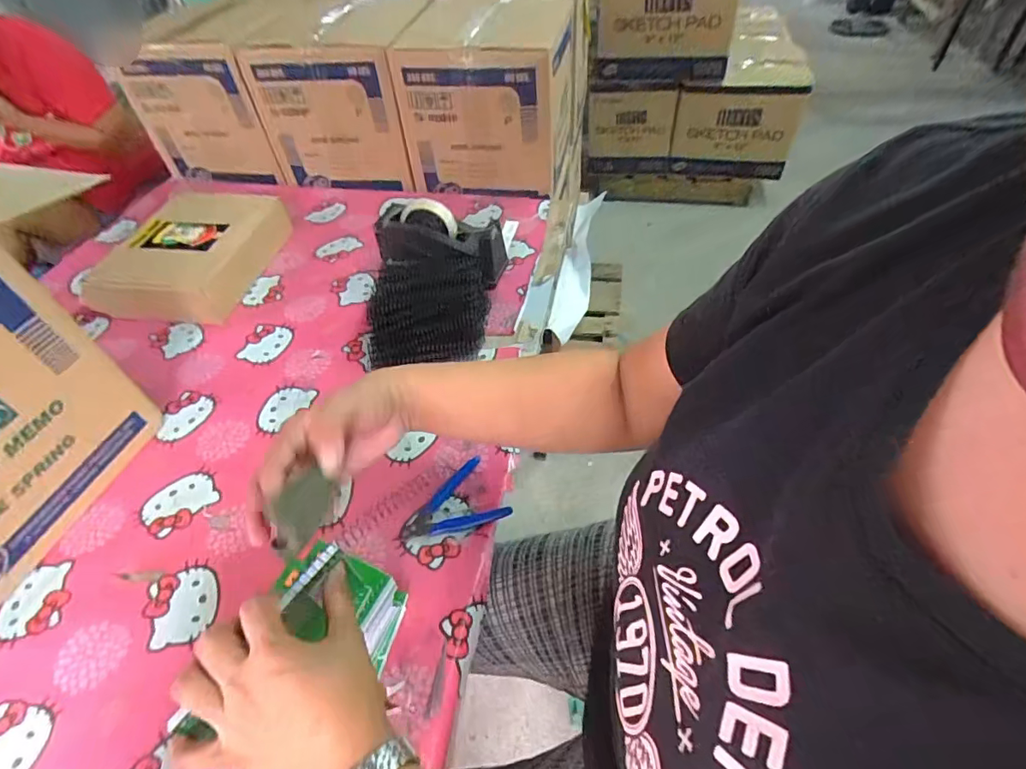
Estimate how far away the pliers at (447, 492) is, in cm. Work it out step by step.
Edge pixels: (403, 536), (511, 509)
True span across the line of sight ≈ 12.5 cm
Span in the image = √((511 − 403)² + (536 − 509)²) = 111 px
Focal length ≈ 510 px
Distance from the camera = focal length × true span ÷ span in the image = 510 × 12.5 ÷ 111 = 57.4 cm
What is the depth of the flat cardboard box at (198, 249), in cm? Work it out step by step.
Edge pixels: (81, 300), (289, 214)
True span across the line of sight ≈ 38.4 cm
Span in the image = √((289 − 81)² + (300 − 214)²) = 225 px
Distance from the camera = focal length × true span ÷ span in the image = 510 × 38.4 ÷ 225 = 87.0 cm
